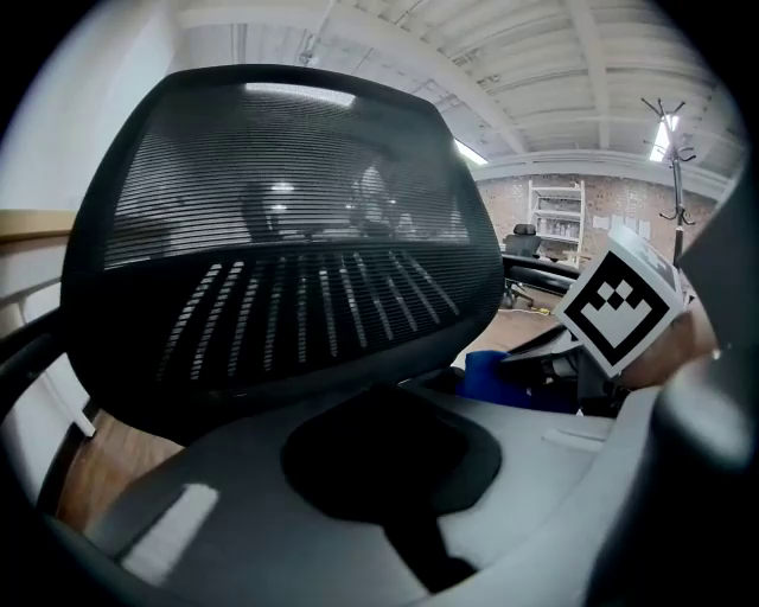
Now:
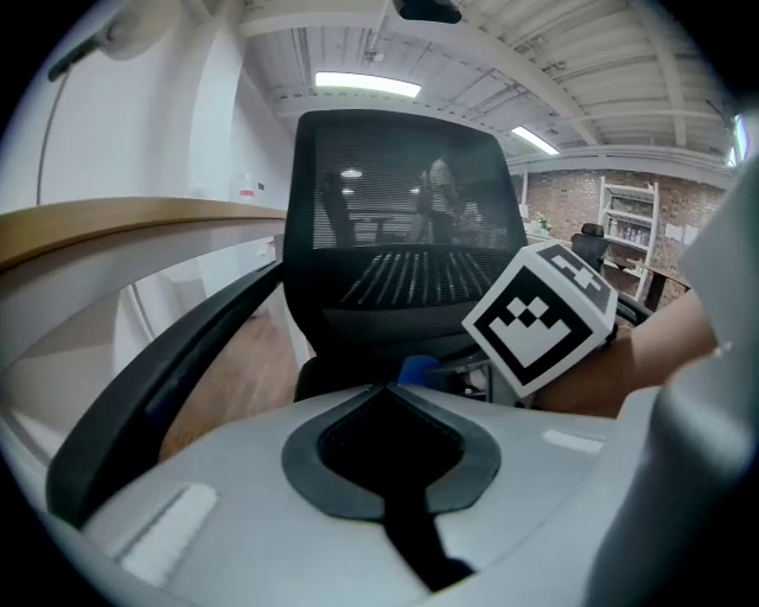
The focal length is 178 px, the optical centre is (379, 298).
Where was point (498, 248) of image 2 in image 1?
[454, 244]
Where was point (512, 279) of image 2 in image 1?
moved
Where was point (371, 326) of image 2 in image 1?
[240, 410]
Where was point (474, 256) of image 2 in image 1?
[420, 256]
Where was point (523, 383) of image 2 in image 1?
on the gripper
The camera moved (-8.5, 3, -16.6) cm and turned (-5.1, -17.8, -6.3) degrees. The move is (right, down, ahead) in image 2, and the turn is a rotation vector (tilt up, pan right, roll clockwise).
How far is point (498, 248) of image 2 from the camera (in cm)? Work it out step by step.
In image 1: (454, 244)
Lens distortion: too large to triangulate
Depth by eye: about 32.6 cm
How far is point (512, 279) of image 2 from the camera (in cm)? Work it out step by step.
In image 1: it moved, so can't triangulate
Depth by eye: about 8.9 cm
